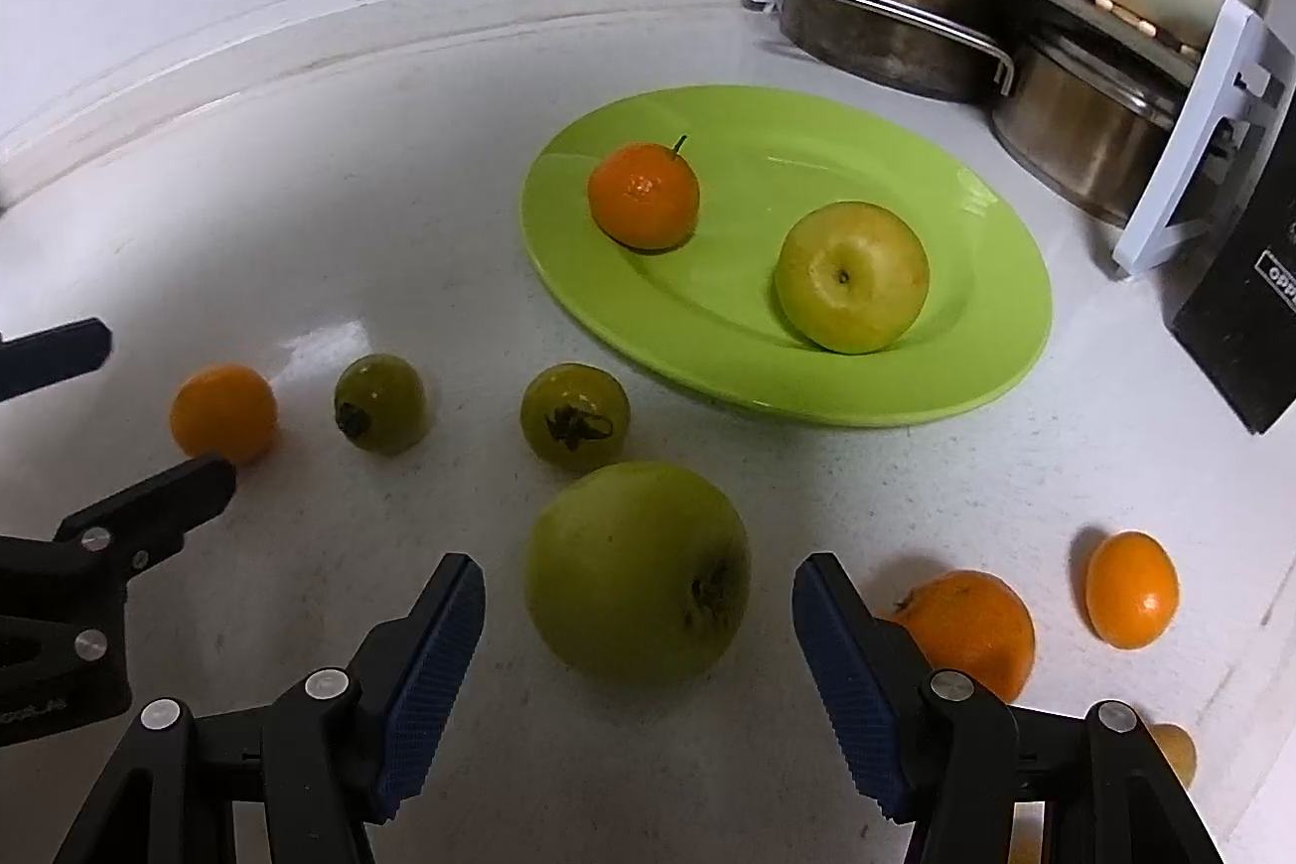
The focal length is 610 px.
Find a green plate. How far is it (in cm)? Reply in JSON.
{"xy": [692, 313], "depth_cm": 19.8}
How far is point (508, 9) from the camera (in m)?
0.407
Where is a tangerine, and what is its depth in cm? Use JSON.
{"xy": [643, 192], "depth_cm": 20.4}
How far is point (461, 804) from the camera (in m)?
0.115
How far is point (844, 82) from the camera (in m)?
0.368
